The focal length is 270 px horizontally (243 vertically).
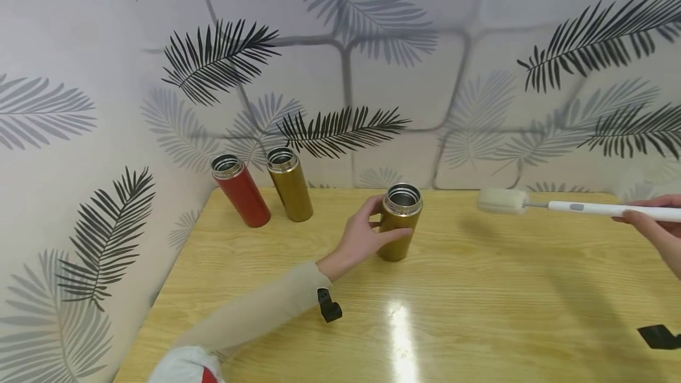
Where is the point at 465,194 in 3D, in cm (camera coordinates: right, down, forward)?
(30.8, 0.6, 66.9)

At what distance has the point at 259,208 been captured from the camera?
24.71 inches

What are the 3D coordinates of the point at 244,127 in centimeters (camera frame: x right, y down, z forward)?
(-20.0, -15.2, 57.9)

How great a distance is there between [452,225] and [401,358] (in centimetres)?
31.0

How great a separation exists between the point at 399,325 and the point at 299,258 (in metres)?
0.241

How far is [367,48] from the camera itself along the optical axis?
1.414ft

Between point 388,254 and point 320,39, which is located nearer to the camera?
point 320,39

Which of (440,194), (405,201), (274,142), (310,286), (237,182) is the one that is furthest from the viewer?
(440,194)

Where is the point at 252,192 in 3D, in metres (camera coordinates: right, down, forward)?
(-0.185, 0.001, 0.583)

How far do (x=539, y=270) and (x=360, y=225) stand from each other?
1.233 feet

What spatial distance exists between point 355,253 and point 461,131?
35.2 centimetres

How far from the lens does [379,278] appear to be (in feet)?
1.772

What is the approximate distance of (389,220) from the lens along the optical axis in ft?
1.520

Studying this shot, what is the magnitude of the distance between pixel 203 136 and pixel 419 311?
0.592 meters

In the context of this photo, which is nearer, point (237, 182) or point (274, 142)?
point (237, 182)

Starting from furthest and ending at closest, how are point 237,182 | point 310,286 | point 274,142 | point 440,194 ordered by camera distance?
point 440,194
point 274,142
point 237,182
point 310,286

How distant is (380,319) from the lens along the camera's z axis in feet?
1.605

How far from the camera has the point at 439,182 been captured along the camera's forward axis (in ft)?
2.216

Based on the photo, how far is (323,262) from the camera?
0.419 meters

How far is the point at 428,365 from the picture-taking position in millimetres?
443

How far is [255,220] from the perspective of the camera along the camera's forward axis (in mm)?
640

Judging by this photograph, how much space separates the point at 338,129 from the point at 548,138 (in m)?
0.417

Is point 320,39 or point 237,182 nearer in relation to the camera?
point 320,39
